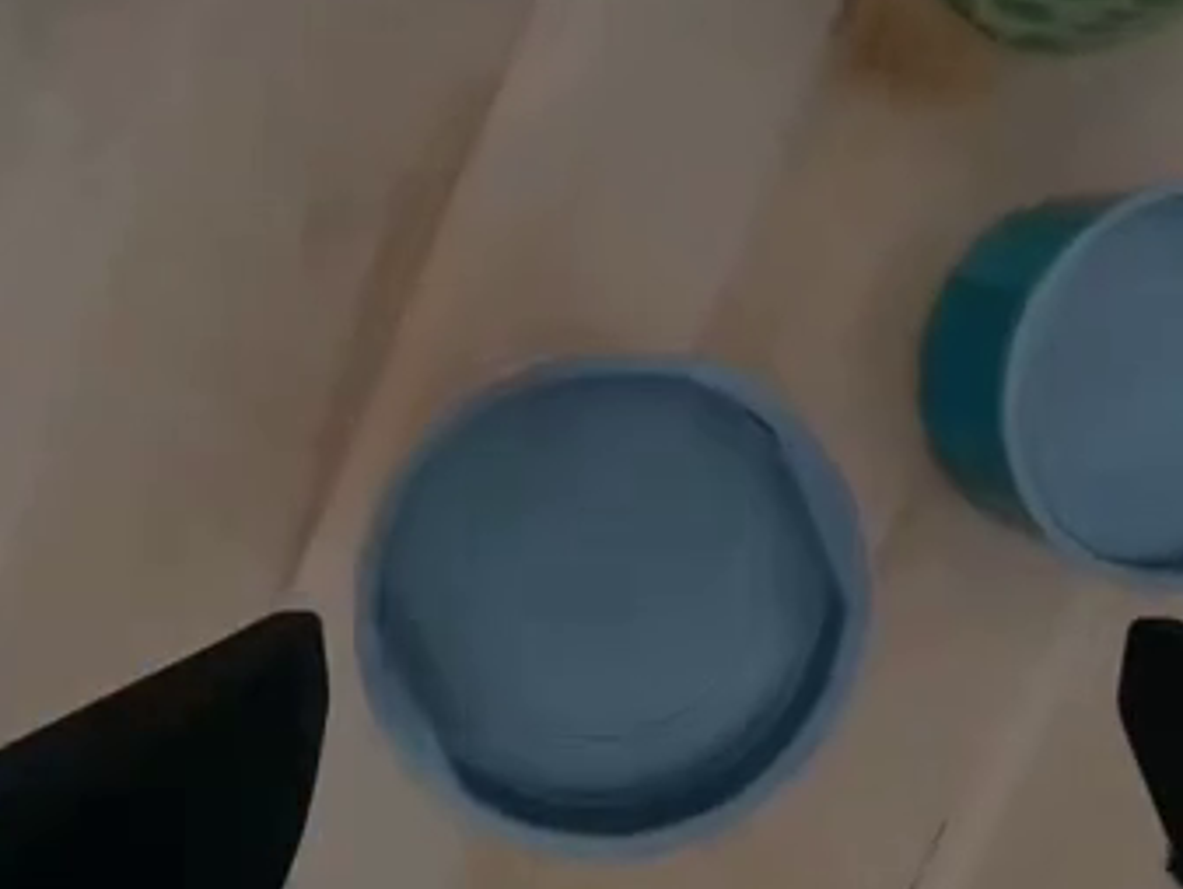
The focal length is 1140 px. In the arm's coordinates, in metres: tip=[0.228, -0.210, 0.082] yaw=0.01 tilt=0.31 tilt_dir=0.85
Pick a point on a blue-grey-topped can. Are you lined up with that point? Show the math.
Blue-grey-topped can: at (614, 593)
Going straight down, the gripper lands at: (655, 585)
Error right in the image ~ -0.005 m
Error up in the image ~ -0.002 m
Image right, in the arm's axes = (cos(yaw), sin(yaw)) = (cos(0.01), sin(0.01)) = (1.000, 0.010)
Image up, in the arm's axes = (-sin(yaw), cos(yaw)) = (-0.010, 1.000)
Move = error right * image right + error up * image up = -0.005 * (1.000, 0.010) + (-0.002) * (-0.010, 1.000) = (-0.005, -0.002) m
New position = tip + move = (0.228, -0.210) + (-0.005, -0.002) = (0.223, -0.212) m
Distance to move = sqrt((-0.005)**2 + (-0.002)**2) = 0.005 m
Lined up (within 0.02 m)? 0.005 < 0.02, so yes
